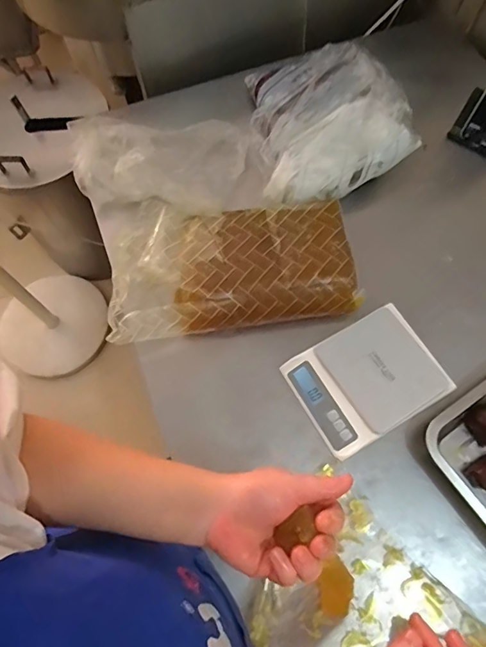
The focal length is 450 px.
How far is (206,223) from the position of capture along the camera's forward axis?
678 millimetres

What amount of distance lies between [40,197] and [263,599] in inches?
43.35

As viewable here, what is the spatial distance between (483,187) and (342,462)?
21.77 inches

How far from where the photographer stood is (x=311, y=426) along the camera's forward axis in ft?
2.002

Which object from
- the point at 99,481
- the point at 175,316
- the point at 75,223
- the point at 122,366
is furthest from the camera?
the point at 122,366

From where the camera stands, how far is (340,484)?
1.246 ft

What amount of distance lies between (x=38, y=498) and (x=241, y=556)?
16.4cm

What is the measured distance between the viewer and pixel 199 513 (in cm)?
36.8

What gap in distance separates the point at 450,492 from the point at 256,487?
342 mm

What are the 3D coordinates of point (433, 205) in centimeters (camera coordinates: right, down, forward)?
(32.2, -19.9, 76.8)

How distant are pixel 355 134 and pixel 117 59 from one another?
64.9cm

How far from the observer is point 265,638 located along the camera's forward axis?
520 millimetres

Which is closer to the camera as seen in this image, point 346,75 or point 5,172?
point 346,75

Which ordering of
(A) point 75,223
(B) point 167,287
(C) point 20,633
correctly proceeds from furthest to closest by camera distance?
(A) point 75,223
(B) point 167,287
(C) point 20,633

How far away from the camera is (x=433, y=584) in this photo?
53.6cm

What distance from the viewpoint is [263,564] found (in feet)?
1.230

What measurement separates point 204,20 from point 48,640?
0.930m

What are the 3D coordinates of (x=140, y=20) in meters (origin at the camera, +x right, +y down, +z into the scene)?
(-0.174, -0.516, 0.774)

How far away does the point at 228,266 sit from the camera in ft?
2.078

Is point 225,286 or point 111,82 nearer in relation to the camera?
point 225,286

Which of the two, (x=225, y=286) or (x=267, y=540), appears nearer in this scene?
(x=267, y=540)

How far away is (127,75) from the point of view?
106.9 cm

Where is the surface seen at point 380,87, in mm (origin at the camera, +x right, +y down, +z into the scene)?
(216, -372, 715)
